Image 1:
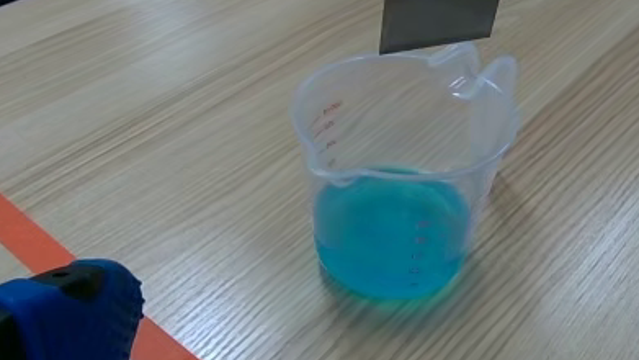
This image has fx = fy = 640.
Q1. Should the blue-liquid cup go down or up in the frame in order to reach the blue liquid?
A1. Down.

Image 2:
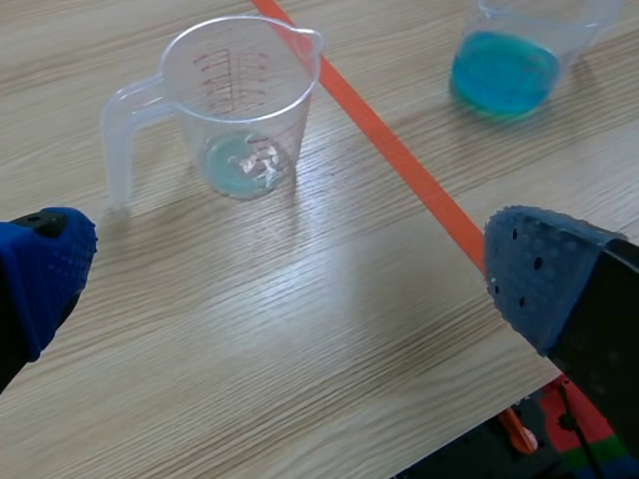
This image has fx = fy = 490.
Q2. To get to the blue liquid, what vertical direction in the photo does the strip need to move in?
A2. Up.

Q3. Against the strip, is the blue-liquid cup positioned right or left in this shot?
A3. Right.

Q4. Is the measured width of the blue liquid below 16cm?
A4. Yes.

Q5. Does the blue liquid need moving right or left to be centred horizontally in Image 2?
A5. Left.

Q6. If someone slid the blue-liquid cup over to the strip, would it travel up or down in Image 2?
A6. Down.

